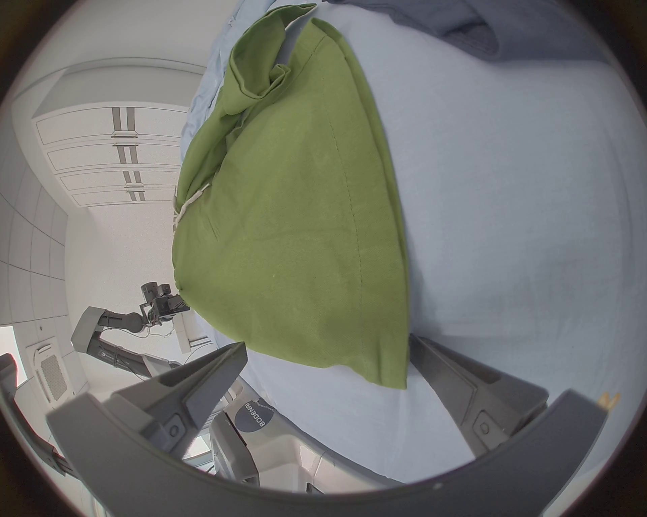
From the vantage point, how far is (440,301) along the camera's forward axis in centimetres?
6.3

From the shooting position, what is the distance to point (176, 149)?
1087 mm

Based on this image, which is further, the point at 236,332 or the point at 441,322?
the point at 236,332

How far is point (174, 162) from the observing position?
121.4 centimetres

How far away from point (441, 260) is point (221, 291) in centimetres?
21.5

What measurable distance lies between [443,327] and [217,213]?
0.228 meters

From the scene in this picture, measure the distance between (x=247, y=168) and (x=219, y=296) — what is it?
149mm

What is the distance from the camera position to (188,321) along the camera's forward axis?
7.733ft

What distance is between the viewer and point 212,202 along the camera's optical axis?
0.187m

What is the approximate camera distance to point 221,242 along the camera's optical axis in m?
0.184

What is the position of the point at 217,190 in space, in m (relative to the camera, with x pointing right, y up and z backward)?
(-0.124, 0.081, -0.179)

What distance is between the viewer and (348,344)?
9.5 centimetres

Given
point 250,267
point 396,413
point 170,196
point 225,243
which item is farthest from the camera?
point 170,196

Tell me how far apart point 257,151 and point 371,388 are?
7.66 inches

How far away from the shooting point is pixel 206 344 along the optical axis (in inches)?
100.91

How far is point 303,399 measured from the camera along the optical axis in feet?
0.484

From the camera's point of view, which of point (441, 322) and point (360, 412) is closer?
point (441, 322)

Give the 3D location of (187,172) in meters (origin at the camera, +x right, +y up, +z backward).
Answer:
(-0.188, 0.120, -0.189)

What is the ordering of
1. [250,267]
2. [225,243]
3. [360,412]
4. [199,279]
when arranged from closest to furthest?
1. [360,412]
2. [250,267]
3. [225,243]
4. [199,279]

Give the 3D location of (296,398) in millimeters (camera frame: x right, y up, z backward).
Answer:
(-28, -150, -157)

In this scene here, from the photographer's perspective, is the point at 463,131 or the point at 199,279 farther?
the point at 199,279

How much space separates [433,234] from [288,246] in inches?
3.43

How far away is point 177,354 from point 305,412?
11.244 feet
